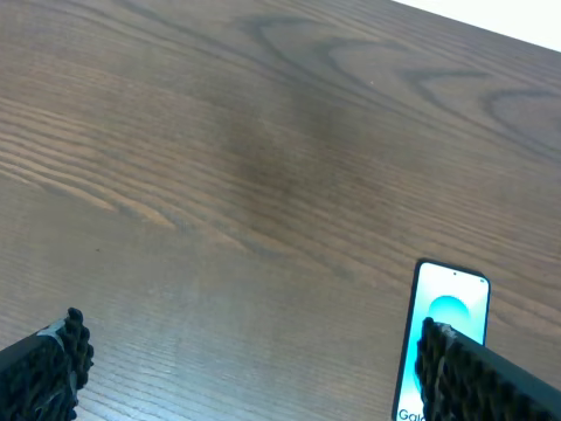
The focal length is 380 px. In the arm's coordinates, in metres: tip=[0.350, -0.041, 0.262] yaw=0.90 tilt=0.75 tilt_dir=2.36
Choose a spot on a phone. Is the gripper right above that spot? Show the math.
Phone: pixel (451, 294)
Where the gripper would land: (224, 328)
Gap right in the image ≈ 0.222 m
Gap up in the image ≈ 0.034 m
Image right, in the arm's axes = (cos(yaw), sin(yaw)) = (cos(0.90), sin(0.90)) = (0.622, 0.783)
Image up, in the arm's axes = (-sin(yaw), cos(yaw)) = (-0.783, 0.622)
Move = gap right * image right + gap up * image up = 0.222 * (0.622, 0.783) + 0.034 * (-0.783, 0.622) = (0.111, 0.195) m
New position = tip + move = (0.350, -0.041) + (0.111, 0.195) = (0.461, 0.154) m
Distance to move = sqrt(0.111^2 + 0.195^2) = 0.224 m
Lined up (within 0.02 m)? 0.224 >= 0.02, so no
